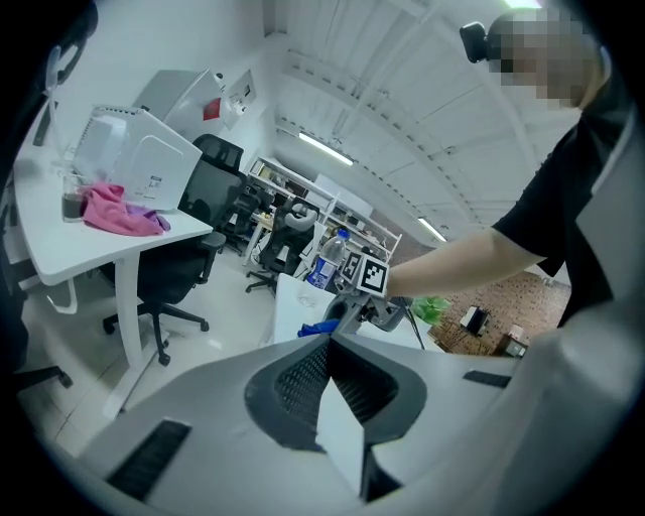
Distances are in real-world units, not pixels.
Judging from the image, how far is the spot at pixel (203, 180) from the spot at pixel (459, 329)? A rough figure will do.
16 feet
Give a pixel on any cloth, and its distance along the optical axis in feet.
(316, 328), 1 foot
